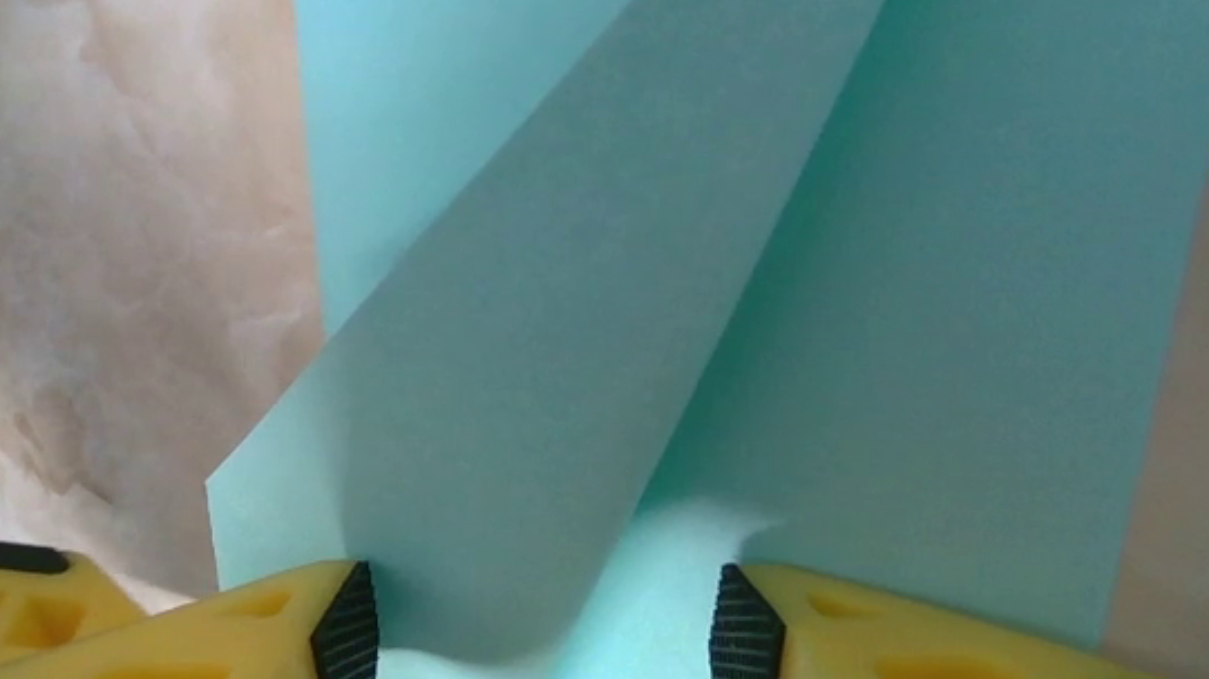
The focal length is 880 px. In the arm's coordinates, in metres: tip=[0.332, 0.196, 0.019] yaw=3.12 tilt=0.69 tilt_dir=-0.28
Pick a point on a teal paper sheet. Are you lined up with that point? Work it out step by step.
Teal paper sheet: pixel (877, 400)
Going straight down, the gripper lands at: (553, 602)
Error right in the image ≈ 0.027 m
Error up in the image ≈ 0.027 m
Image right, in the arm's axes = (cos(yaw), sin(yaw)) = (cos(3.12), sin(3.12)) = (-1.000, 0.022)
Image up, in the arm's axes = (-sin(yaw), cos(yaw)) = (-0.022, -1.000)
Move = error right × image right + error up × image up = 0.027 × (-1.000, 0.022) + 0.027 × (-0.022, -1.000) = (-0.028, -0.026) m
New position = tip + move = (0.332, 0.196) + (-0.028, -0.026) = (0.304, 0.170) m
Length of the move = √((-0.028)² + (-0.026)²) = 0.038 m
Lined up (within 0.02 m)? 0.038 ≥ 0.02, so no
